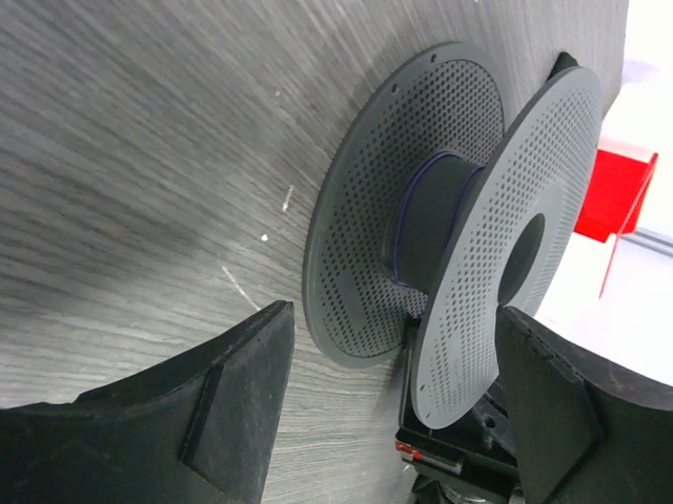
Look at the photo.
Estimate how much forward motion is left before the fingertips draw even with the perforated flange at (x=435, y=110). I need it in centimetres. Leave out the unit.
13.0
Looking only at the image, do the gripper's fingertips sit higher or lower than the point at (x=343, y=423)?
higher
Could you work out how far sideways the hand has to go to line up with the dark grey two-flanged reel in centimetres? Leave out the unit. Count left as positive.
-3.0
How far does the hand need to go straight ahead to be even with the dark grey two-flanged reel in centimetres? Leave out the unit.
9.3
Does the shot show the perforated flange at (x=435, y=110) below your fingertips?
no
